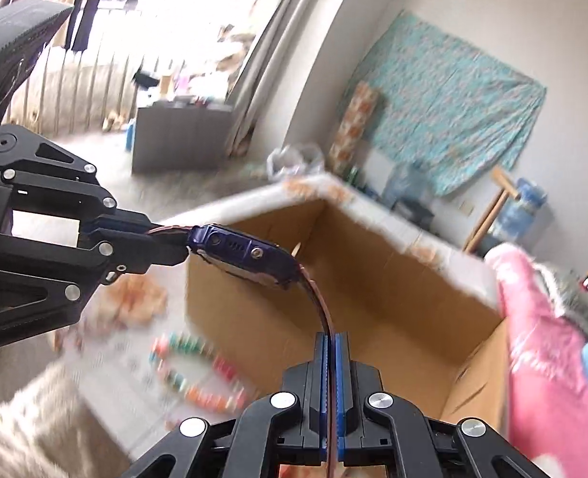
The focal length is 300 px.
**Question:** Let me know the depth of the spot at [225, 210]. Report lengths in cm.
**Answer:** I'd say 53.3 cm.

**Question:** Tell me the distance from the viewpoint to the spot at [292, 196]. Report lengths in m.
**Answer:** Close to 0.675 m.

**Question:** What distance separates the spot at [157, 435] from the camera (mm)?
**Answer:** 200 mm from the camera.

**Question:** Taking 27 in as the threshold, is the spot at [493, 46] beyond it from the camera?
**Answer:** Yes

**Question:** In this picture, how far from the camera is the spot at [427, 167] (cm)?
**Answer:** The depth is 194.9 cm.

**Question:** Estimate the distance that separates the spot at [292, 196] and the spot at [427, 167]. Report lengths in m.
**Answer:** I'd say 1.653 m.

